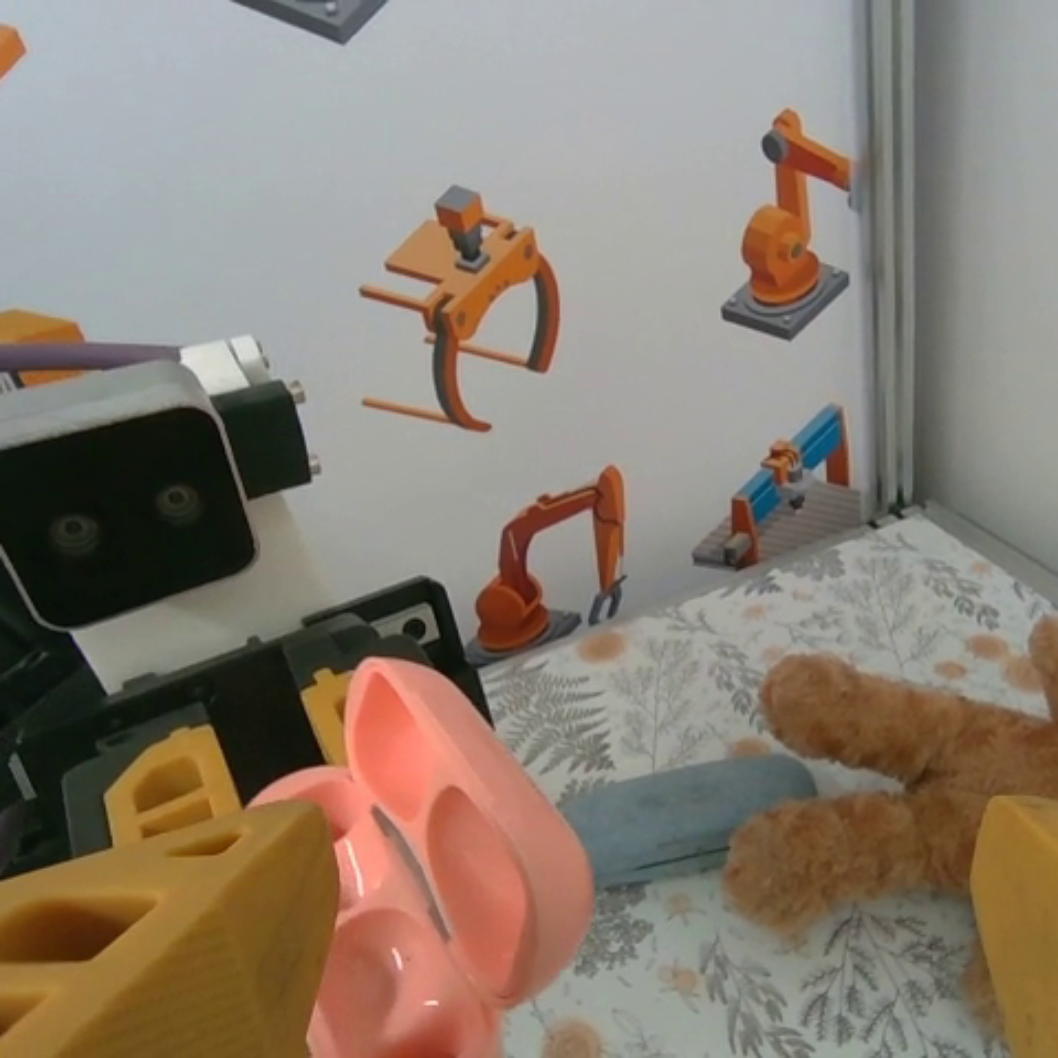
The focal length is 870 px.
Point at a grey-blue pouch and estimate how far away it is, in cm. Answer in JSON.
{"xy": [679, 812], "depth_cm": 51.9}
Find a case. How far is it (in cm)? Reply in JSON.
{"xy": [428, 882], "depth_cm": 11.8}
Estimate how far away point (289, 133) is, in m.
0.572
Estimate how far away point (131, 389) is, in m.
0.163
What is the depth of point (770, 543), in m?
0.882
